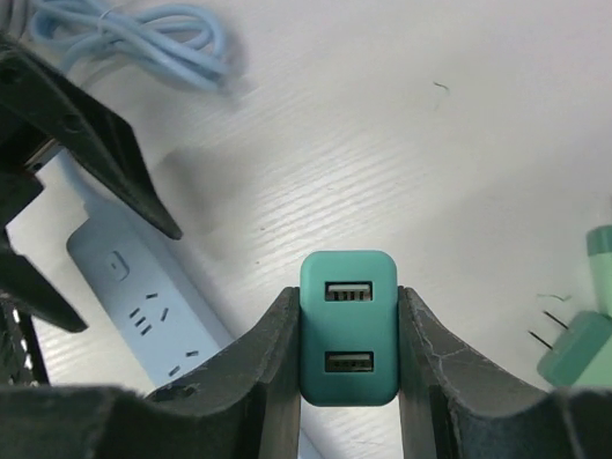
Question: what depth is pixel x=45, y=296 at
(Unit: centimetres) Leave out the unit.
Answer: 28

Question: How far back from the lens is pixel x=330, y=353 (centimetres)? Leave out the unit.
Answer: 13

Question: please estimate depth for pixel x=601, y=310
(Unit: centimetres) Leave out the unit.
Answer: 24

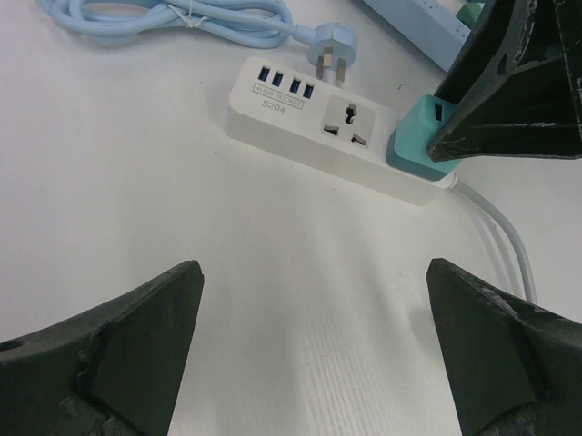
Question: what depth is pixel x=486, y=360 at
(Unit: centimetres) Leave out the unit.
Answer: 9

Question: How far back from the lens is pixel x=466, y=367 (centimetres)? Leave out the unit.
Answer: 11

Question: please estimate depth for pixel x=402, y=164
(Unit: centimetres) Leave out the unit.
Answer: 25

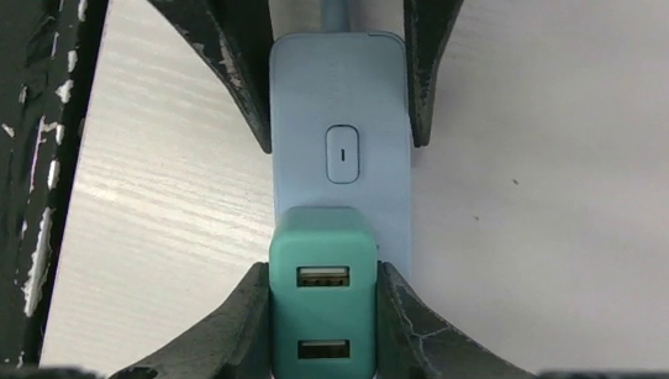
Question: what depth is pixel x=577, y=279 at
(Unit: centimetres) Leave out the unit.
Answer: 21

Question: How far back from the lens is pixel x=448, y=338 (centimetres)? Leave out the unit.
Answer: 9

Question: please estimate depth for pixel x=245, y=78
(Unit: centimetres) Leave out the unit.
Answer: 16

